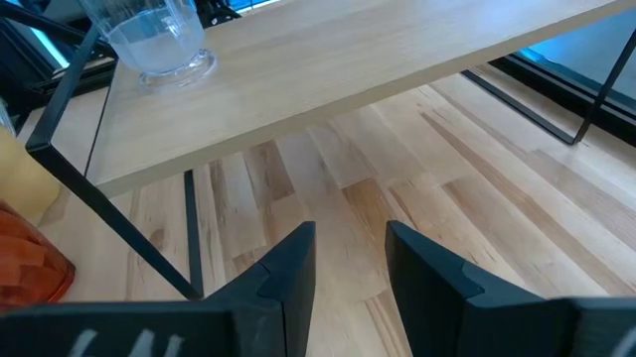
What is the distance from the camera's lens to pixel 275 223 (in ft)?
1.07

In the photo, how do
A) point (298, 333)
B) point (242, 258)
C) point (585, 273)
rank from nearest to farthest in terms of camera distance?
point (298, 333) < point (585, 273) < point (242, 258)

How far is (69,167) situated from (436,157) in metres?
0.32

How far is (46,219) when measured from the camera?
0.39m

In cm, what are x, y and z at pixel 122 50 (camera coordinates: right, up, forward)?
(-14.1, 9.0, 22.3)

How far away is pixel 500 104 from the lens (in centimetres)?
39.0

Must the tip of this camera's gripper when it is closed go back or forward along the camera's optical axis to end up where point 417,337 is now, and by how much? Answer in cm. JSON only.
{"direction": "back", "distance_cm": 3.0}

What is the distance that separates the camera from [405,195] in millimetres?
321

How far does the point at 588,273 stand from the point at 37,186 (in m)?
0.58

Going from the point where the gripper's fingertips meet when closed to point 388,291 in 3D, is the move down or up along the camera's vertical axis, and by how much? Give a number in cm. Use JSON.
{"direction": "down", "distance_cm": 7.2}

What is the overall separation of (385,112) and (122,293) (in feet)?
1.16

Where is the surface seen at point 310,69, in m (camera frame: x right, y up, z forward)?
(-0.010, 0.076, 0.225)

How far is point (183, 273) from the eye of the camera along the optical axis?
0.995 ft

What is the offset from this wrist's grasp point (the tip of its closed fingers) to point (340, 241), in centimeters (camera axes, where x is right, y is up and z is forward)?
(0.4, -3.9, 18.9)

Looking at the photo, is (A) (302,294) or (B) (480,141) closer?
(A) (302,294)

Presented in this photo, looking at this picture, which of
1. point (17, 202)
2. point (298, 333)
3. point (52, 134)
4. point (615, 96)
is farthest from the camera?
point (17, 202)

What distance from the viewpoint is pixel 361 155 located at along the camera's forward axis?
372 mm

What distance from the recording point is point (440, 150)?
1.168 ft

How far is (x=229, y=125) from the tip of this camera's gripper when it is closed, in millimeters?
120

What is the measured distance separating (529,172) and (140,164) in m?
0.33

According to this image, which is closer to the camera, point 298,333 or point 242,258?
point 298,333

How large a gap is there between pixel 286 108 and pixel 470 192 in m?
0.21

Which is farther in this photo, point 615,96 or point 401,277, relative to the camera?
point 615,96

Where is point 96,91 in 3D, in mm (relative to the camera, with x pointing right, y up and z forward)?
(-446, 171, 625)

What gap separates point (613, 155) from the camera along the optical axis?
1.017 ft

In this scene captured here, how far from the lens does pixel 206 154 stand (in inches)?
7.34

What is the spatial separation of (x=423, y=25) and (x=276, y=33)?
12.3 cm
